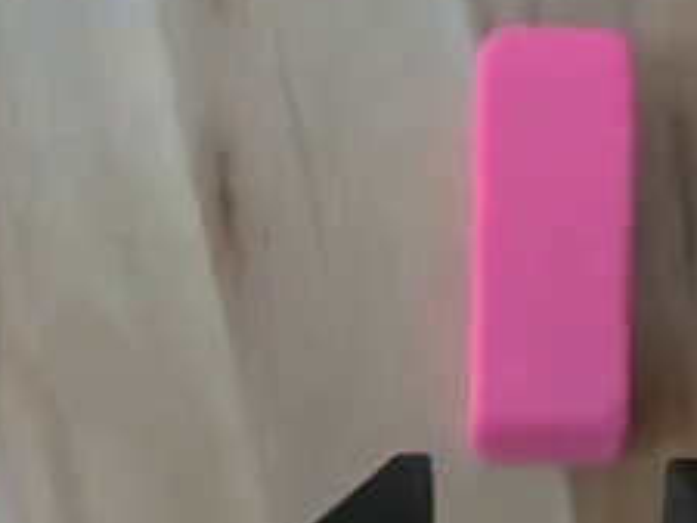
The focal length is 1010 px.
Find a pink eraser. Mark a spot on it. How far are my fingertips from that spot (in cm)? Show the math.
Where the fingertips would meet: pixel (553, 522), depth ~ 11.0 cm
Pink eraser: pixel (552, 242), depth ~ 13.1 cm
Ahead = object depth - fingertip depth = 13.1 - 11.0 = 2.1 cm
Right of the fingertips ~ 0.2 cm
Down from the fingertips ~ -3.3 cm
Distance = sqrt(ahead**2 + right**2 + down**2) = sqrt(2.1**2 + 0.2**2 + (-3.3)**2) = 3.9 cm
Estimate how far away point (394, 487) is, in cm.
9.8
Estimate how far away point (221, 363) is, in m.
0.147
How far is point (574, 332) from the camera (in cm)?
13.2
